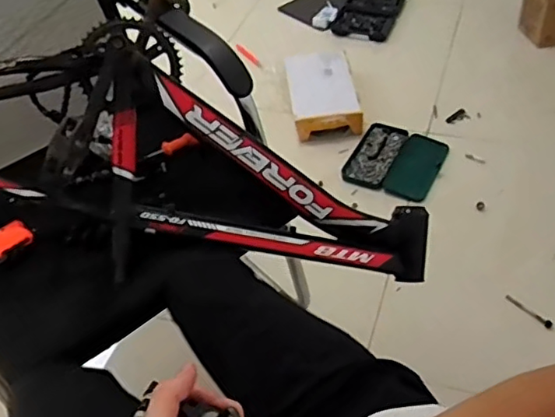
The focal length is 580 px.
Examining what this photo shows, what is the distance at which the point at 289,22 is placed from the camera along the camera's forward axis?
216.8cm

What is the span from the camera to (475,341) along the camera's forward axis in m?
1.198

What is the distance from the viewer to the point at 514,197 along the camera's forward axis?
1.485 metres

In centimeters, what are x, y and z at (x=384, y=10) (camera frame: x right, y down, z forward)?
(38.8, -71.3, 209.2)

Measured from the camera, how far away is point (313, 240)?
0.906 metres

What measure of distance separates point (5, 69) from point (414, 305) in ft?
2.826

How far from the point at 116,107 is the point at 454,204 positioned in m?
0.908

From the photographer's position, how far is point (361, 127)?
1.683m

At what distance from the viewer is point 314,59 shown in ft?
5.880

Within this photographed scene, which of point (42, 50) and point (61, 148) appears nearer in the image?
point (61, 148)

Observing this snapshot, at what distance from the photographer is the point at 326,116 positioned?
5.404 ft

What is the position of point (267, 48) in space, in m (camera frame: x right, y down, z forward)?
(-0.033, -0.571, 2.108)

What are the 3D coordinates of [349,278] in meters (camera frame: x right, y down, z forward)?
(0.150, 0.145, 1.206)

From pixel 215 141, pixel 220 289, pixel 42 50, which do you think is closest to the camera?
pixel 220 289

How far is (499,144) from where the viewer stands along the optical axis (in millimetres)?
1648

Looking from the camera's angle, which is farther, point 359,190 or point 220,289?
point 359,190

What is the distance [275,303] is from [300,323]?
54 millimetres

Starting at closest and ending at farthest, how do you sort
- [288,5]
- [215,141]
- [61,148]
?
[61,148] < [215,141] < [288,5]

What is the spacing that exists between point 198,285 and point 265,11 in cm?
167.8

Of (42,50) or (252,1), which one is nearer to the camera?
(42,50)

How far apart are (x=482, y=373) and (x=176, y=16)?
89.8 cm

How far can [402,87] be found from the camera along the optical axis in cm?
184.2

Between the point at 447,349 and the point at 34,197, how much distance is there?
2.754 ft
